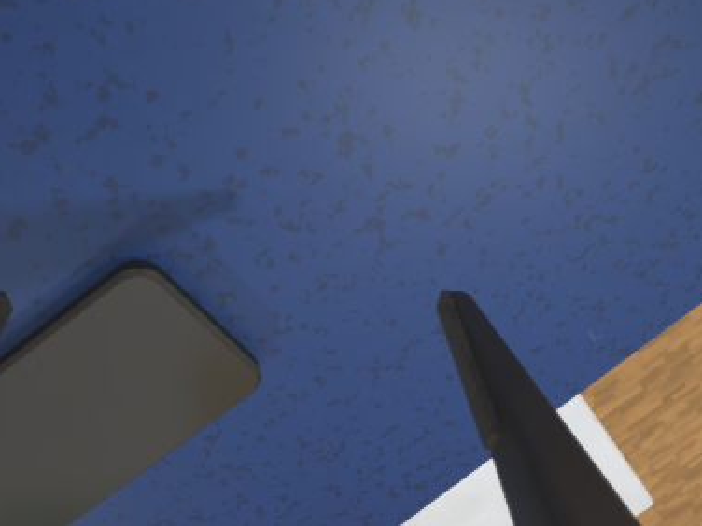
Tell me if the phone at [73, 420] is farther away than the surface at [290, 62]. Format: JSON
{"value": true}
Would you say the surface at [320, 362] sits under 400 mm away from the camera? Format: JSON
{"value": true}
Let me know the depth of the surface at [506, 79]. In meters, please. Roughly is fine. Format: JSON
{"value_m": 0.17}
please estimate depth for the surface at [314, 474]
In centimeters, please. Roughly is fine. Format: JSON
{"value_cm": 23}
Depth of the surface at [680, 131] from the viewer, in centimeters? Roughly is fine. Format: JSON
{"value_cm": 21}
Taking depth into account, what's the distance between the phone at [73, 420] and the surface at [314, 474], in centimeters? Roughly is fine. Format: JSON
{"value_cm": 11}
